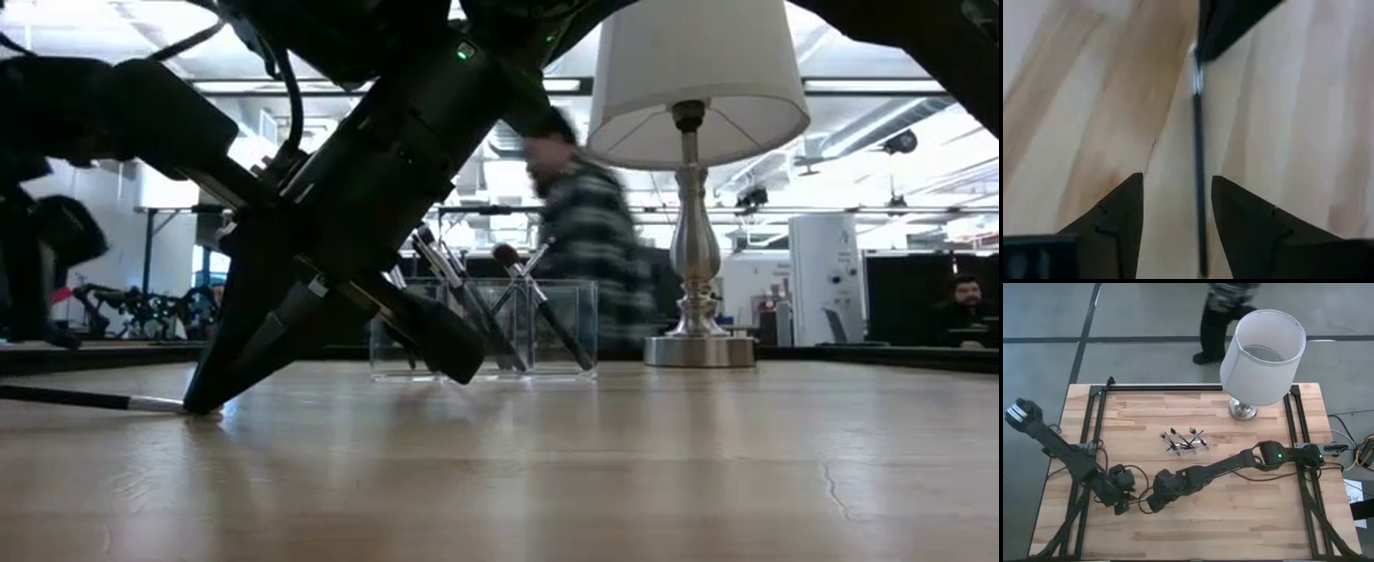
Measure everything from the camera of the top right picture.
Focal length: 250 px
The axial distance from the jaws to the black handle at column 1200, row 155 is 45 mm.
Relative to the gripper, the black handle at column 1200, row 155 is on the right.
